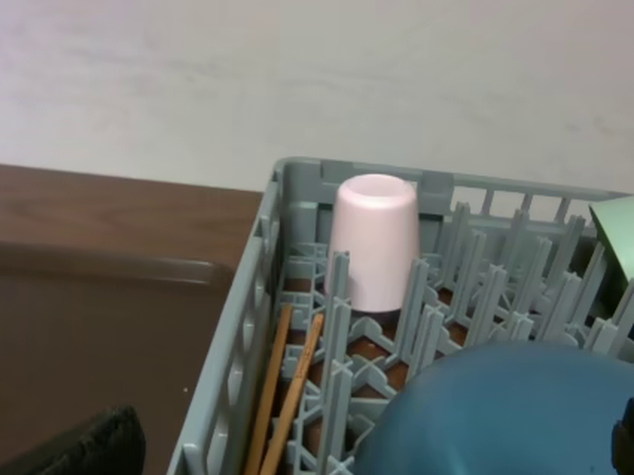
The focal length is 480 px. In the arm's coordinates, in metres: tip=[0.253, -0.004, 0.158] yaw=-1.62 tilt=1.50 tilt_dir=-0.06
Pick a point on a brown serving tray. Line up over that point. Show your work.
Brown serving tray: at (52, 334)
Going straight down, the gripper lands: below the picture
Offset right in the picture ~ -0.215 m
Offset up in the picture ~ 0.209 m
Picture right, in the arm's axes = (cos(yaw), sin(yaw)) = (cos(-1.62), sin(-1.62)) = (-0.049, -0.999)
Picture up, in the arm's axes = (-sin(yaw), cos(yaw)) = (0.999, -0.049)
Move = offset right * picture right + offset up * picture up = -0.215 * (-0.049, -0.999) + 0.209 * (0.999, -0.049) = (0.219, 0.205) m
Target = tip + move = (0.253, -0.004) + (0.219, 0.205) = (0.472, 0.201) m
Distance to move = sqrt(0.219**2 + 0.205**2) = 0.300 m
Lined up already (within 0.02 m)? 0.300 >= 0.02, so no
